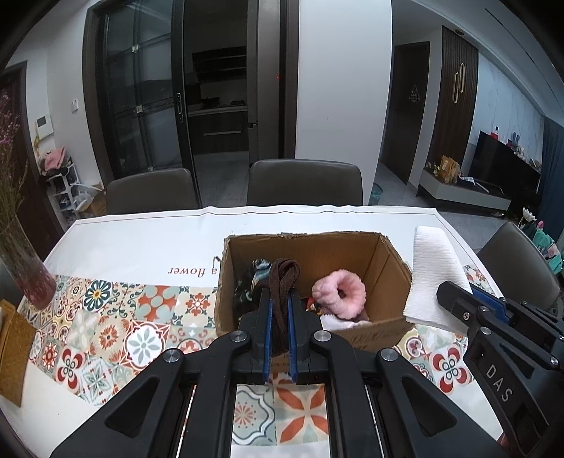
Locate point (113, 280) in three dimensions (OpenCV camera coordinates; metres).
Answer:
(-0.405, 0.100, 0.408)

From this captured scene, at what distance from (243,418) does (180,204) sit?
2.058 feet

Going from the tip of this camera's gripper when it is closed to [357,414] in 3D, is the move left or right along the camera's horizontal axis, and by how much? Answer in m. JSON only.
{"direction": "right", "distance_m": 0.022}

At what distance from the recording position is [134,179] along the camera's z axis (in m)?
0.611

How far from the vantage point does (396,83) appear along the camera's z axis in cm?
239.3

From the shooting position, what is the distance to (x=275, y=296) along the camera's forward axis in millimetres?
114

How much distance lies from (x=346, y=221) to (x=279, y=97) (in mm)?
1083

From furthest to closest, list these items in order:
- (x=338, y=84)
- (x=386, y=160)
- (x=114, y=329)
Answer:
(x=386, y=160) > (x=338, y=84) > (x=114, y=329)

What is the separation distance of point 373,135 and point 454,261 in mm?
1430

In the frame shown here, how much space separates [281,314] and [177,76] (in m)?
1.583

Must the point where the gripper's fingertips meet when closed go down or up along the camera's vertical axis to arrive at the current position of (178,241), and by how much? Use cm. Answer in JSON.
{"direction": "up", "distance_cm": 3.0}

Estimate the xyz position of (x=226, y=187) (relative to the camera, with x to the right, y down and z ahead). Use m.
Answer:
(-0.591, -0.575, 2.312)

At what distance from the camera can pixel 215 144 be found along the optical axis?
312.3 cm

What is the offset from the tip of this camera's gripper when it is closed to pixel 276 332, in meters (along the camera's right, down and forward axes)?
(-0.001, 0.015, -0.022)

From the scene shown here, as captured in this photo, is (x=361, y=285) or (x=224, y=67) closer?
(x=361, y=285)

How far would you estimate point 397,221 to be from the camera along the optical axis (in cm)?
61.1

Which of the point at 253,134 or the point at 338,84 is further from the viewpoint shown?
the point at 253,134

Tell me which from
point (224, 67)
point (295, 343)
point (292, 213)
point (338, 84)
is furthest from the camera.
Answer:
point (224, 67)

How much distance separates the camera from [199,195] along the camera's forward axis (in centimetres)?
165.9

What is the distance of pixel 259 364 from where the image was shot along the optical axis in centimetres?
6.9

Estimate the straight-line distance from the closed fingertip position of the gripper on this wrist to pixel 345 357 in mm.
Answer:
69

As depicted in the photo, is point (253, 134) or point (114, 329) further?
point (253, 134)

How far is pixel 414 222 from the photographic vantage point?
61.3 cm

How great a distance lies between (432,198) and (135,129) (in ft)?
10.022

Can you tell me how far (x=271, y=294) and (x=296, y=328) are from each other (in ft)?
0.108

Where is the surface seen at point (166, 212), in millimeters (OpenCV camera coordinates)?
(-368, -90, 636)

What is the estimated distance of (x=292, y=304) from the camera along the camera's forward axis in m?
0.104
